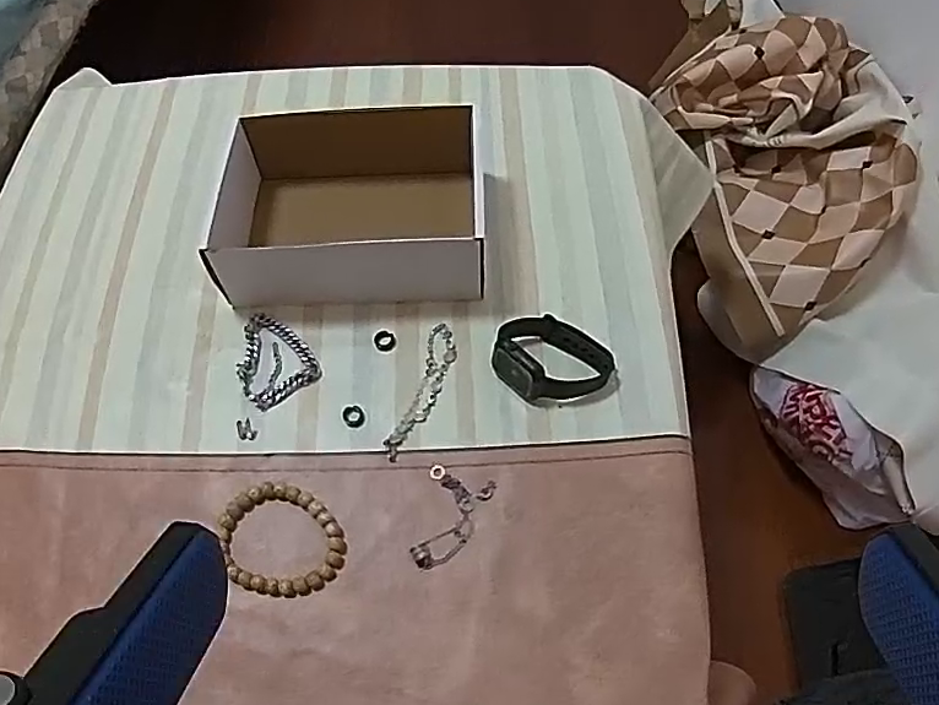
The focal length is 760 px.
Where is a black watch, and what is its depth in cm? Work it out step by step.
Pixel: (525, 378)
Opposite edges: (492, 362), (611, 354)
Apparent span = √((611 - 492)² + (362 - 354)²) = 119 px
Physical span ≈ 7.8 cm
Distance from the camera = focal length × physical span / apparent span = 760 × 7.8 / 119 = 49.8 cm
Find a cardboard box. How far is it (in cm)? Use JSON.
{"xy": [335, 206], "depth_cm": 55.0}
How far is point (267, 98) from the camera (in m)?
0.612
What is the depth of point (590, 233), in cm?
55.2
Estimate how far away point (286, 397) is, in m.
0.471
